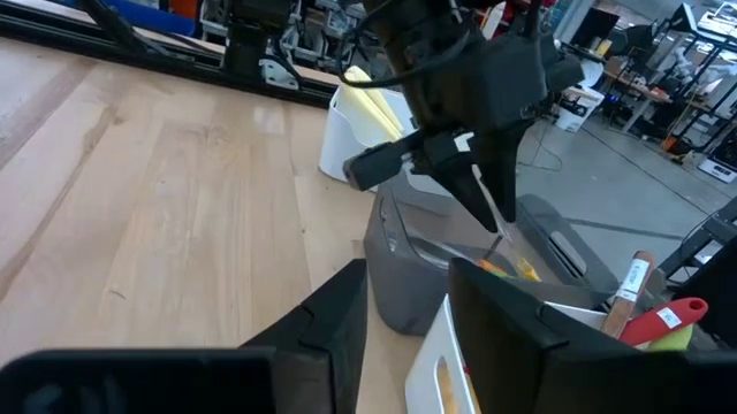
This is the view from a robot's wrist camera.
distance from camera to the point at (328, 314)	70 millimeters.
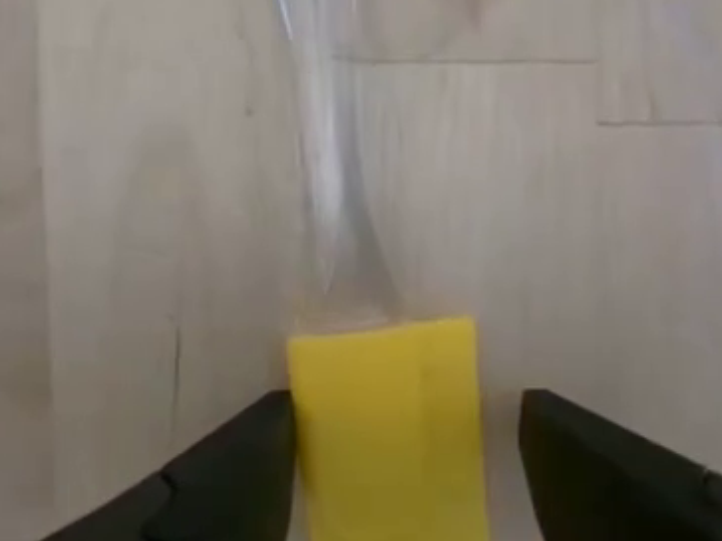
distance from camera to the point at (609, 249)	98 millimeters.
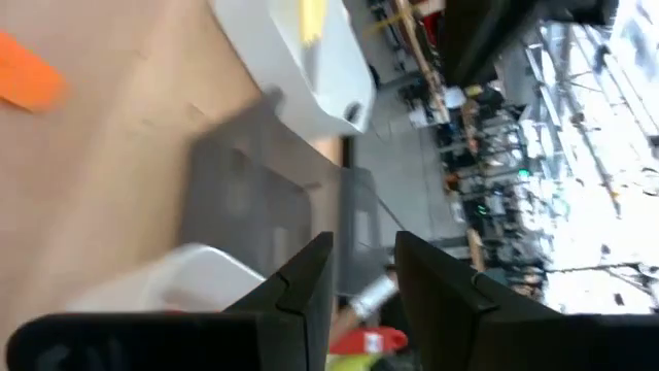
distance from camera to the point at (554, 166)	3882 millimeters.
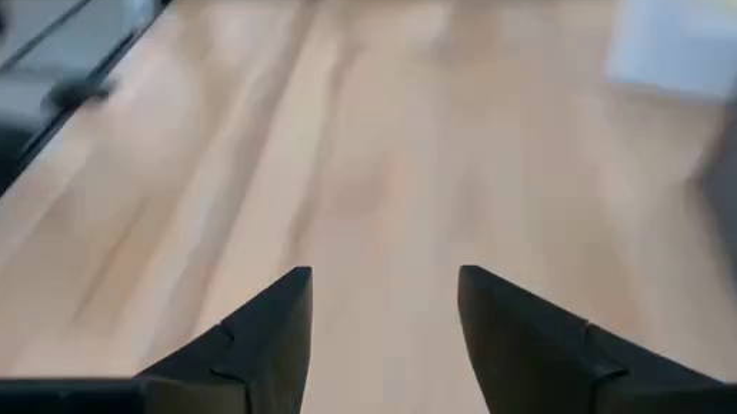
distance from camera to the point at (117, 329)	252 millimeters.
